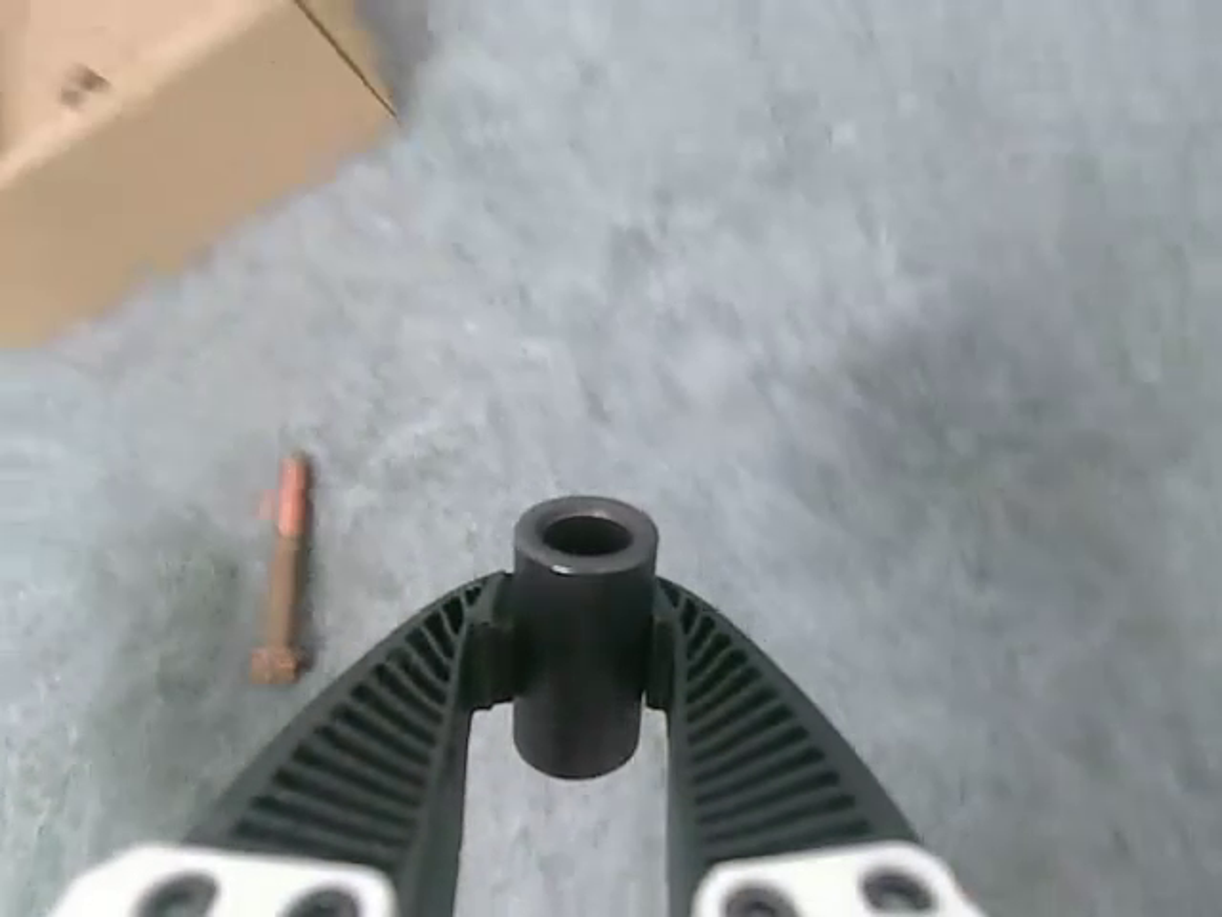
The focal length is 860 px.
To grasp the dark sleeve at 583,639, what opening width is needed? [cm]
1.8
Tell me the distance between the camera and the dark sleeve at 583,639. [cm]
11.5
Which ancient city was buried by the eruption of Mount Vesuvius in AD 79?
Pompeii was buried by the eruption, along with nearby towns such as Herculaneum.
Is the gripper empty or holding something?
Holding something
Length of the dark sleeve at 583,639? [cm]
4.2
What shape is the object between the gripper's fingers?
It is a cylinder with a round hole in its top end.
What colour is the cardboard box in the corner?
Tan or light brown
